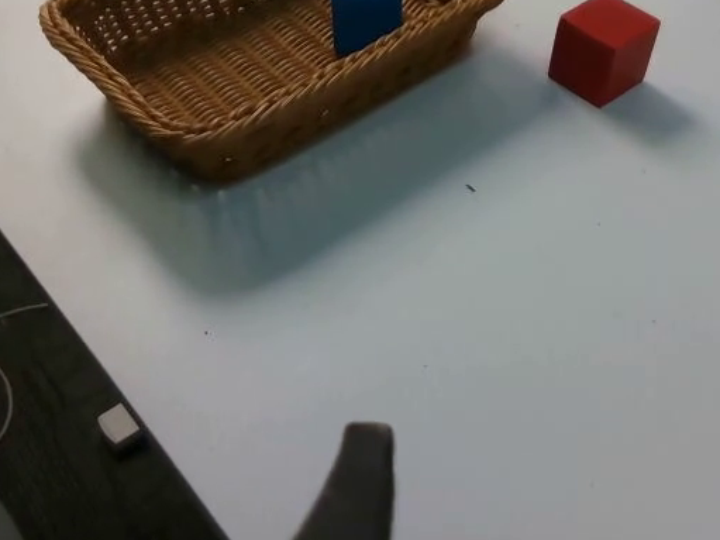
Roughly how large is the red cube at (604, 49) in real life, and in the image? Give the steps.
Real size ~ 7.2 cm
Endpoints: (559, 24), (645, 72)
Size in pixels = sqrt((645 - 559)**2 + (72 - 24)**2) = 98 px
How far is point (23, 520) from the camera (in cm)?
124.0
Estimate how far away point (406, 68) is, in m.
0.60
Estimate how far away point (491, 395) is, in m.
0.45
